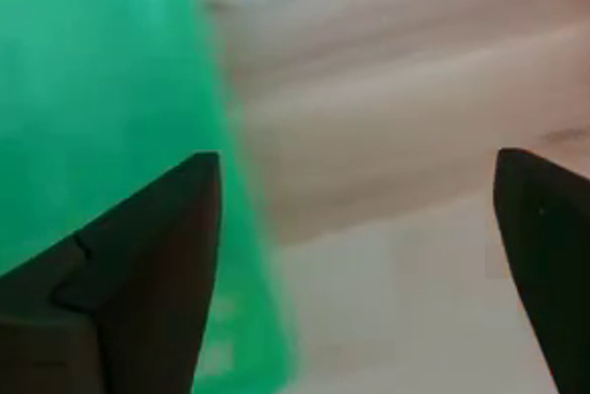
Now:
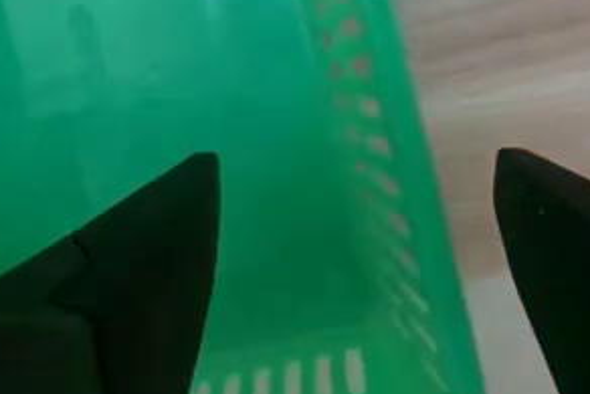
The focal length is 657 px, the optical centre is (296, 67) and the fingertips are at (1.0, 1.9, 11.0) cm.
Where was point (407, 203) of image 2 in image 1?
[231, 189]
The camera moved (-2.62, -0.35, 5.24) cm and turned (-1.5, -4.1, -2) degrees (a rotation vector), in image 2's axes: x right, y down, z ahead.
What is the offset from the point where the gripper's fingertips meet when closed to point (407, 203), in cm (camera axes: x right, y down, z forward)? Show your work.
Match in image 1: (231, 189)
Lens distortion: small
Corrected for the turn = (231, 189) rotated by (1.5, 4.1, 2) degrees = (275, 169)
Parallax in x = 275 − 407 = -132 px
Pixels from centre = 275 − 296 = -21 px
Depth = (focal length × move right − pixels from centre × move ahead) / parallax = (657 × (-2.62) − (-21) × 5.24) / (-132) = (-1721.34 − (-110.04)) / (-132) = -1611.3 / (-132) = 12.2 cm
Right of the camera = (x − centre x) × depth / focal length = (407 − 296) × 12.2 / 657 = 2.1 cm
Down from the camera = (y − centre y) × depth / focal length = (203 − 67) × 12.2 / 657 = 2.5 cm
From the fingertips = (right, down, depth) − fingertips = (2.1, 2.5, 12.2) − (1.0, 1.9, 11.0) = (1.1, 0.6, 1.2) cm
Between the fingers? maybe
